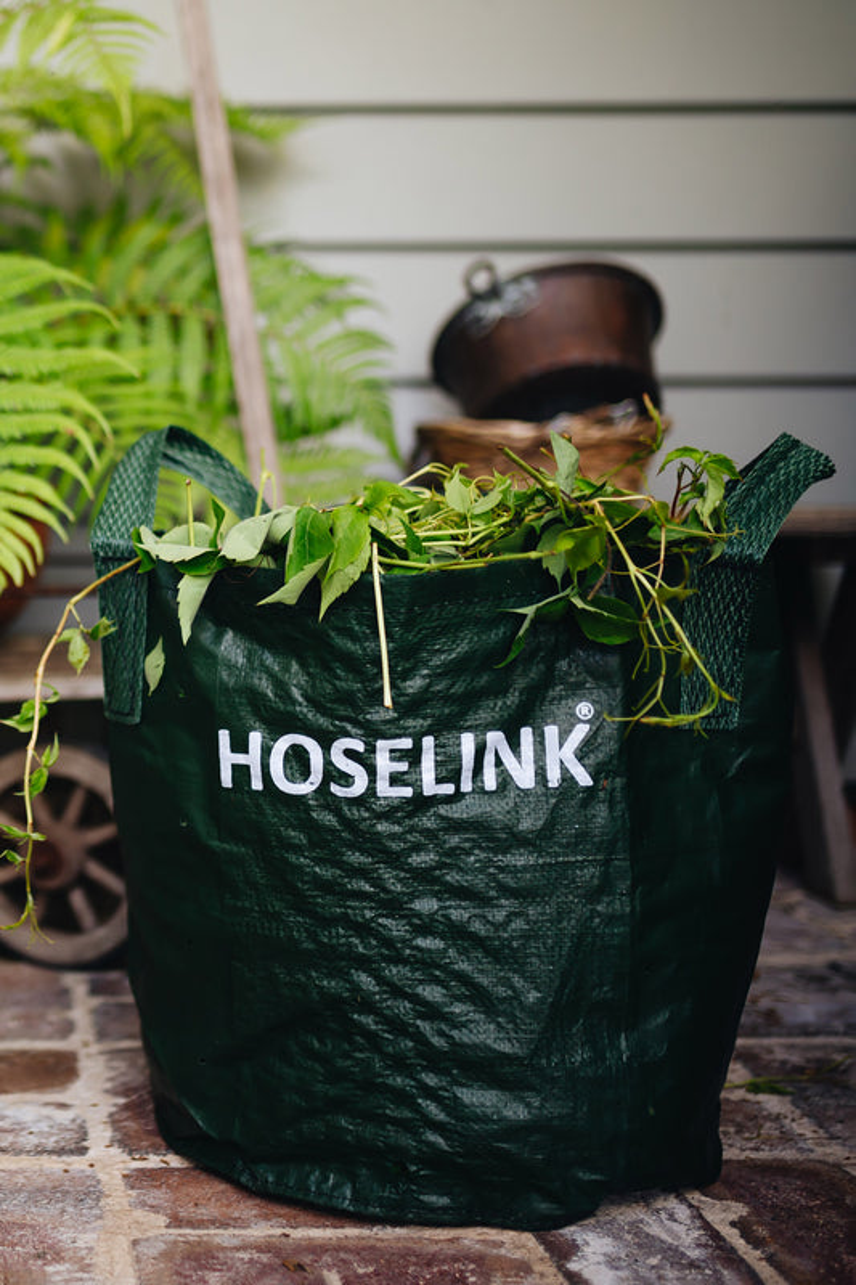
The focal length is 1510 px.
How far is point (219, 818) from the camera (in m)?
0.99
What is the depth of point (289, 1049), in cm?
98.4
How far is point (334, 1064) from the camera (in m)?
0.97
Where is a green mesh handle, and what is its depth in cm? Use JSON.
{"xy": [742, 567], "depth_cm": 97.7}
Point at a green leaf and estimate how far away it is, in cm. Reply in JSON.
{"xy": [346, 553], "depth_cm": 93.7}
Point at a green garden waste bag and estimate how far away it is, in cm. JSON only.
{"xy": [440, 872], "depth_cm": 95.6}
